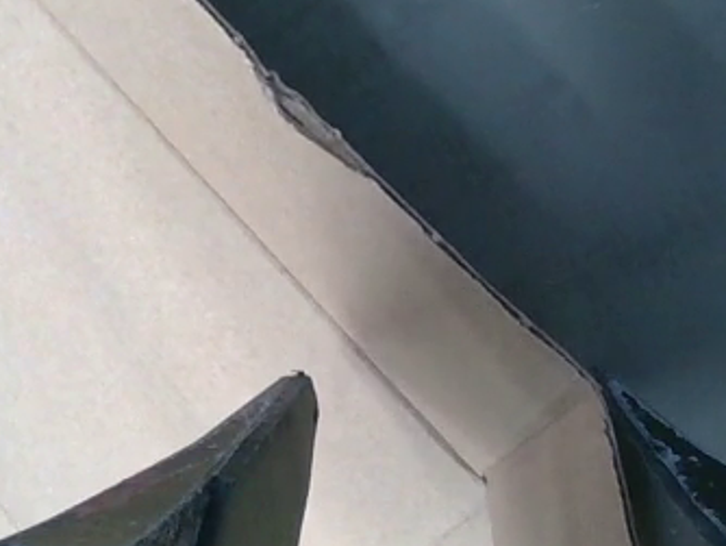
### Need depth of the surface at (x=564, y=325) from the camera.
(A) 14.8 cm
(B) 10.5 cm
(A) 14.8 cm

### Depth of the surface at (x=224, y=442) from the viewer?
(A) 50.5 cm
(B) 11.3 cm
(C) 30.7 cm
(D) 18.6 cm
(B) 11.3 cm

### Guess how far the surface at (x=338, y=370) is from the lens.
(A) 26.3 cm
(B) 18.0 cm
(B) 18.0 cm

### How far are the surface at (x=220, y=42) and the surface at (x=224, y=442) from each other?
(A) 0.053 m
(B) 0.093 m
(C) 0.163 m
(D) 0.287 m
(B) 0.093 m

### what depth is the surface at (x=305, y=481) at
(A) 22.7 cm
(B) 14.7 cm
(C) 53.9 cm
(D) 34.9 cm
(B) 14.7 cm

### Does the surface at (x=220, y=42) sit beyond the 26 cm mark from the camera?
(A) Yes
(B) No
(B) No

